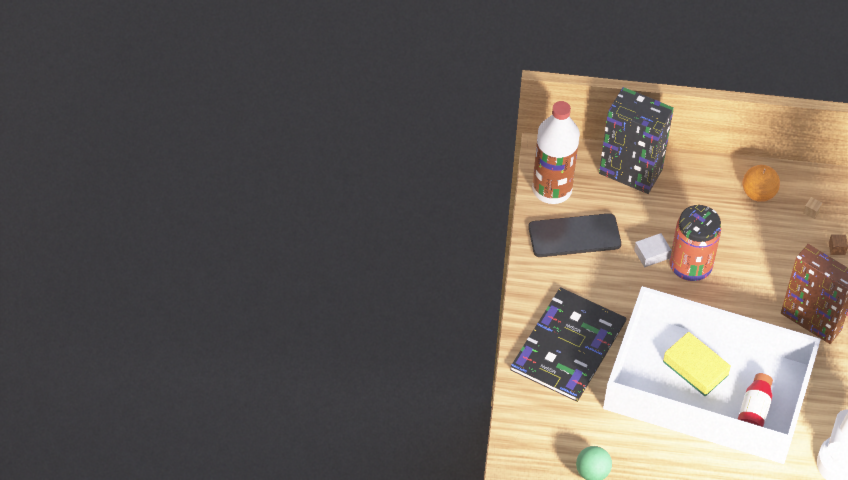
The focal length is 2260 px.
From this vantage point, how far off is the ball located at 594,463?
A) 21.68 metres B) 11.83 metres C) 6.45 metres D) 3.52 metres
D

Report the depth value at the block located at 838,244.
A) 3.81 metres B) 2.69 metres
A

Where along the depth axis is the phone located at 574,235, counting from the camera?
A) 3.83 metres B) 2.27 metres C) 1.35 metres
A

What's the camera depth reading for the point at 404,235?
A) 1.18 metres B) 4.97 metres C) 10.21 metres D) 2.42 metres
B

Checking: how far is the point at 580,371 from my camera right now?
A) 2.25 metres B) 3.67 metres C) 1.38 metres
B

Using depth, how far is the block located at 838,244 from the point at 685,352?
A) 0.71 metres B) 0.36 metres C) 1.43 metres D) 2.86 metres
B

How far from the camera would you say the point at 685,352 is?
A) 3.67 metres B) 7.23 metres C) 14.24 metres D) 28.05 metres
A

